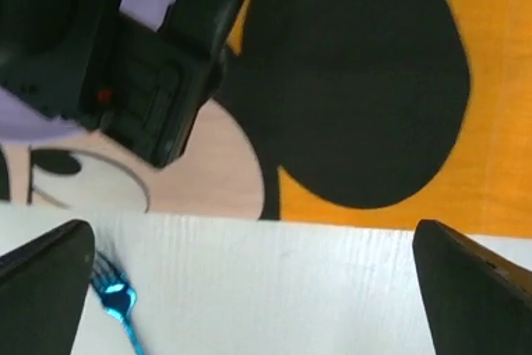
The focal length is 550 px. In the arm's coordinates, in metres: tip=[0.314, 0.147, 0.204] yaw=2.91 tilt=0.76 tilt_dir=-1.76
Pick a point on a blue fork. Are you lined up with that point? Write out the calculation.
Blue fork: pixel (112, 285)
Spot straight below the gripper: (268, 152)
Gap right in the picture: about -0.100 m
Gap up in the picture: about -0.088 m
Picture right, in the arm's axes = (cos(yaw), sin(yaw)) = (cos(2.91), sin(2.91)) = (-0.973, 0.230)
Picture up, in the arm's axes = (-sin(yaw), cos(yaw)) = (-0.230, -0.973)
Move = gap right * picture right + gap up * picture up = -0.100 * (-0.973, 0.230) + (-0.088) * (-0.230, -0.973) = (0.118, 0.063) m
Goal = tip + move = (0.314, 0.147) + (0.118, 0.063) = (0.432, 0.210) m
Distance to move = sqrt(0.118^2 + 0.063^2) = 0.134 m
Lined up (within 0.02 m)? 0.134 >= 0.02, so no
